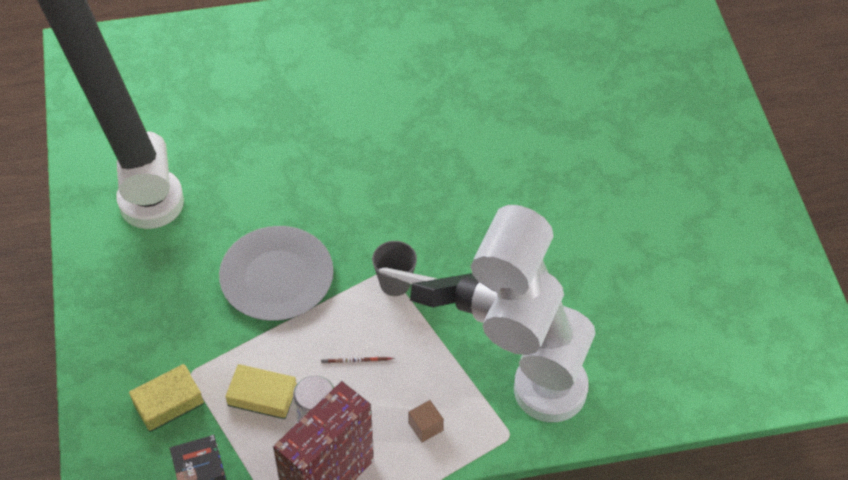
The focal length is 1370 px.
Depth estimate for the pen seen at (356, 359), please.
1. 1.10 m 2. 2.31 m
2
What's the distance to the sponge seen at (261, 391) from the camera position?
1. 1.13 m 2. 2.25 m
2
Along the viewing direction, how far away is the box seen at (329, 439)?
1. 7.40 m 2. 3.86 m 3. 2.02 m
3
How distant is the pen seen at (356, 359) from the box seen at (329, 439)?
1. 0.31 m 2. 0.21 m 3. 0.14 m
1
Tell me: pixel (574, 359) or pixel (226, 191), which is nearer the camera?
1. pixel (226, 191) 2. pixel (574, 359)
2
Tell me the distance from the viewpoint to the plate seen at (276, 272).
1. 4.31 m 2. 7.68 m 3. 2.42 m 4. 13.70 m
3
